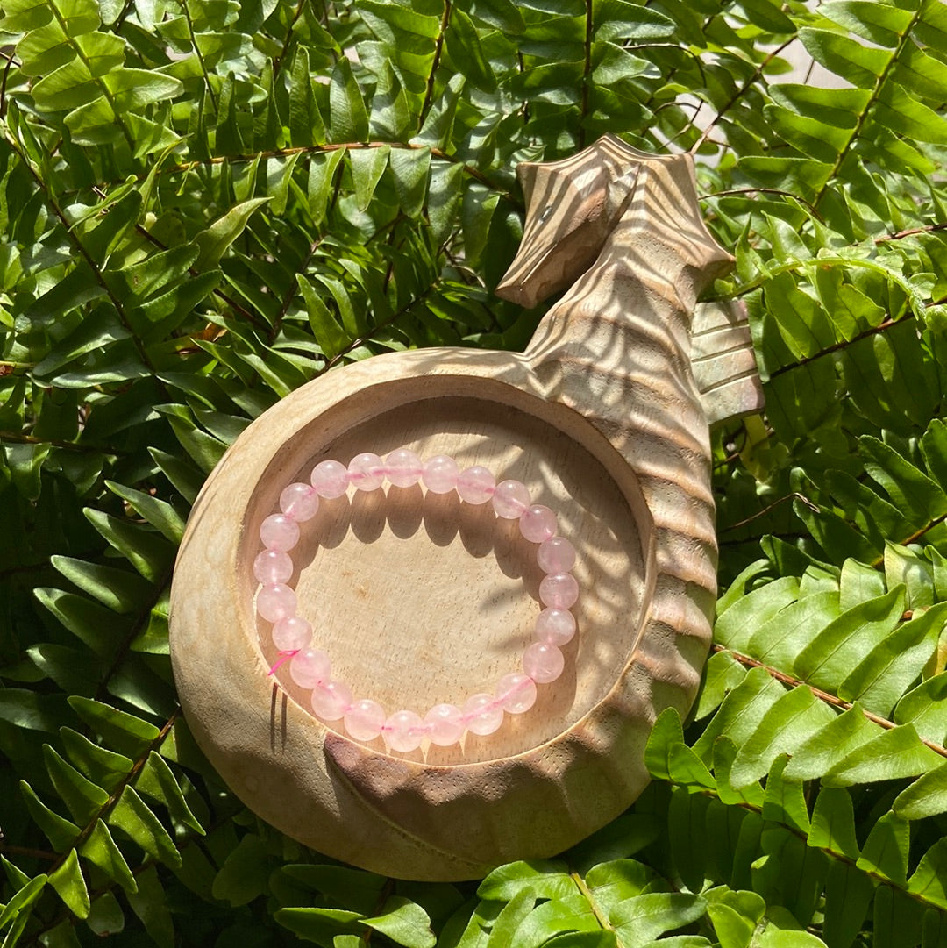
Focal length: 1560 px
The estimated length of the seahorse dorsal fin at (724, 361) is 0.026 m.
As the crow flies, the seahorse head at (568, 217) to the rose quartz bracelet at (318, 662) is 0.113 m.
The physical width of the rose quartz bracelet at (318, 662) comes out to 0.064 m.
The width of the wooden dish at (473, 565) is 0.105 m.
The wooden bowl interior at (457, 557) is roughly 0.084 m across.
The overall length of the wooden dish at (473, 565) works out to 0.149 m.
